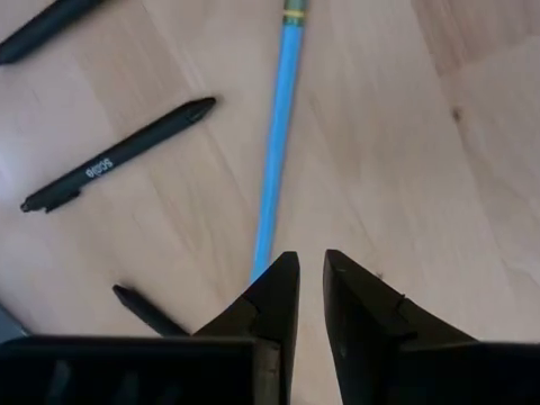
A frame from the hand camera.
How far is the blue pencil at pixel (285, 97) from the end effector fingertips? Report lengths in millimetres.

Looks like 73 millimetres.

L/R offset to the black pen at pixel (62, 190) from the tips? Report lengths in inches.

Roughly 5.1 inches to the left.

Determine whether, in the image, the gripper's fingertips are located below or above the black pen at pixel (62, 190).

The gripper's fingertips appear below the black pen at pixel (62, 190) in the image.

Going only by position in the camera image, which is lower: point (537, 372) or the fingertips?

In the camera image, point (537, 372) appears lower than the fingertips.

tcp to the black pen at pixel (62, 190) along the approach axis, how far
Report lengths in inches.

3.8 inches along the approach axis.

